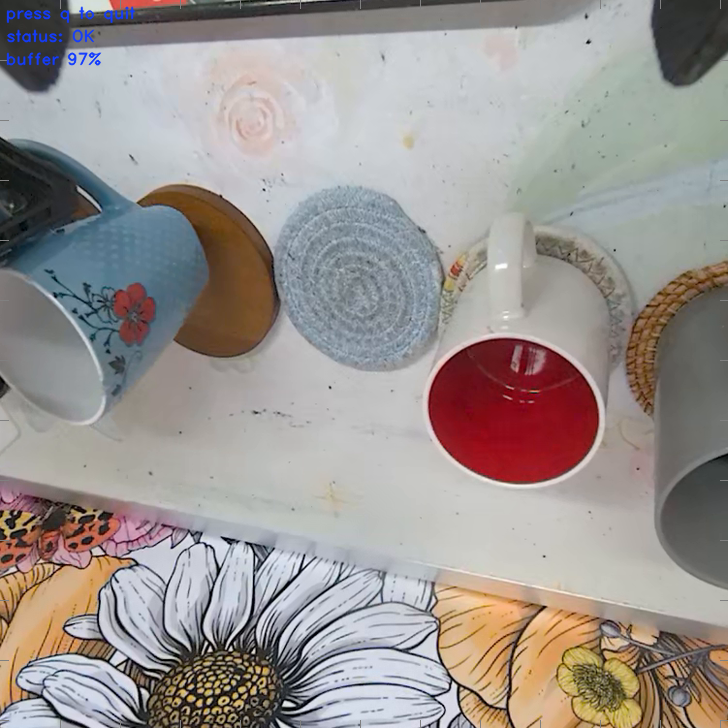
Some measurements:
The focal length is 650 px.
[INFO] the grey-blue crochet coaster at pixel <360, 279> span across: 0.10 meters
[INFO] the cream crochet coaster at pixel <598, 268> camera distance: 0.33 meters
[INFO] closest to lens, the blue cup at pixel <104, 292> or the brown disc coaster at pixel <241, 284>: the blue cup
